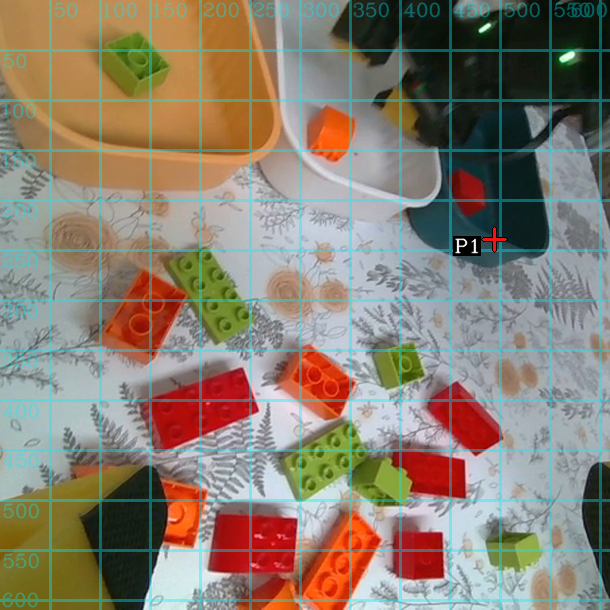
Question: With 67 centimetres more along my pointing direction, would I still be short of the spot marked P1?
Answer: no

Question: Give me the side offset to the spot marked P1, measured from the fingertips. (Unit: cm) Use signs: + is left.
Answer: -12

